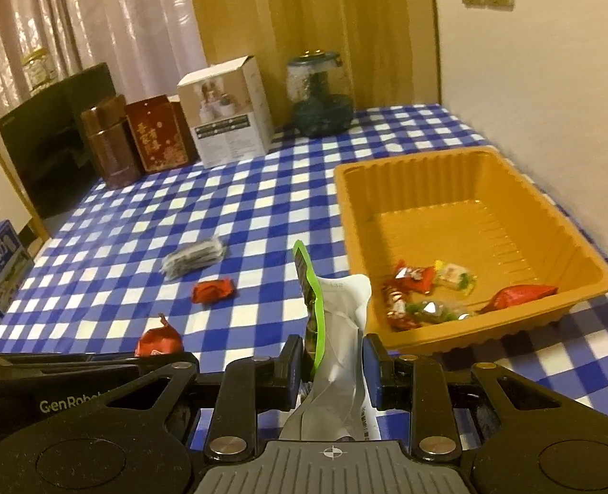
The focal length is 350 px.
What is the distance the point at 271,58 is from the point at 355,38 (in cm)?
18.6

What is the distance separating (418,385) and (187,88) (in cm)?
66.1

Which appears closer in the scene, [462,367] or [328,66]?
[462,367]

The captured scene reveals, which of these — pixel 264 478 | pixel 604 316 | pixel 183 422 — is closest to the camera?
pixel 264 478

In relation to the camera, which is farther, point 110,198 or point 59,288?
point 110,198

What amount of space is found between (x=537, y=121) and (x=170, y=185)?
0.65 m

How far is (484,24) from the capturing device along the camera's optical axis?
46.2 cm

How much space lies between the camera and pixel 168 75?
1.47m

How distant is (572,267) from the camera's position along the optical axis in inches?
9.92

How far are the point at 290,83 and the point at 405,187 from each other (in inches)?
13.99

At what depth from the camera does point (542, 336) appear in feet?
0.84

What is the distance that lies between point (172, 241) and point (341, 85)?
423 millimetres

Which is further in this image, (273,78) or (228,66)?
(273,78)

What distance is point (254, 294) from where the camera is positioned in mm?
384

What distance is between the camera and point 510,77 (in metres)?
0.44

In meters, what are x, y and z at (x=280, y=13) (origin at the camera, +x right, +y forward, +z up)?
(-0.059, 0.632, 0.489)

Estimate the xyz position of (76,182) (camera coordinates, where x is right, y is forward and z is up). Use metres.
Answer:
(-0.699, 0.918, 0.199)

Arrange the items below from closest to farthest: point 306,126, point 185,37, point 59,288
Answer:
point 59,288 < point 306,126 < point 185,37

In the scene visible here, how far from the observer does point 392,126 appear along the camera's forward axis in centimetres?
68.7

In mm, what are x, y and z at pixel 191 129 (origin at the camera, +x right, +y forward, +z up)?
(-222, 650, 230)

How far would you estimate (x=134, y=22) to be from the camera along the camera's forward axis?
126.5 centimetres

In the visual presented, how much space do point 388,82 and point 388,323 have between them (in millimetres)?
641

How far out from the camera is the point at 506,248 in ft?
1.16
